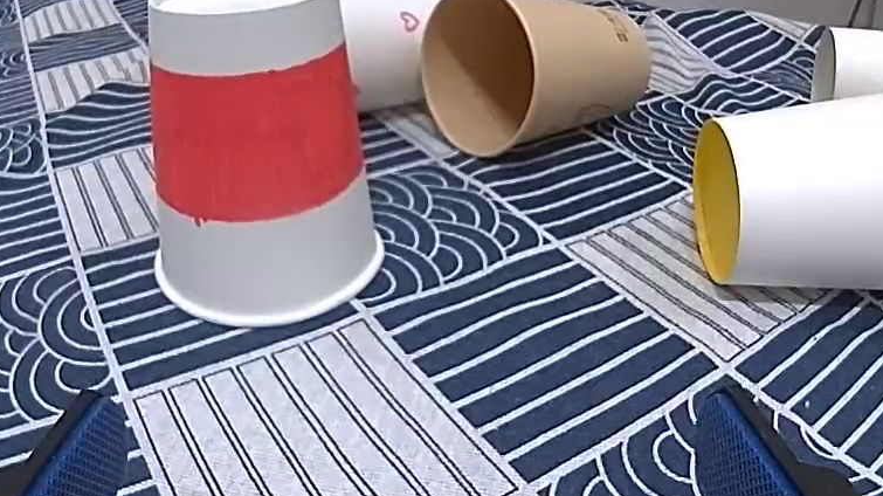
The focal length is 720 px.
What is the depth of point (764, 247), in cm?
19.4
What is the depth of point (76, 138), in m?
0.317
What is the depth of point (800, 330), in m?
0.199
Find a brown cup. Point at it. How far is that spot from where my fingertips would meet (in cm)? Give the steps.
Where the fingertips would meet: at (407, 395), depth ≈ 12.9 cm
Brown cup: at (581, 74), depth ≈ 27.7 cm
Ahead = object depth - fingertip depth = 27.7 - 12.9 = 14.8 cm
Right of the fingertips ≈ 7.0 cm
Down from the fingertips ≈ -8.5 cm
Distance = sqrt(ahead^2 + right^2 + down^2) = sqrt(14.8^2 + 7.0^2 + (-8.5)^2) = 18.4 cm
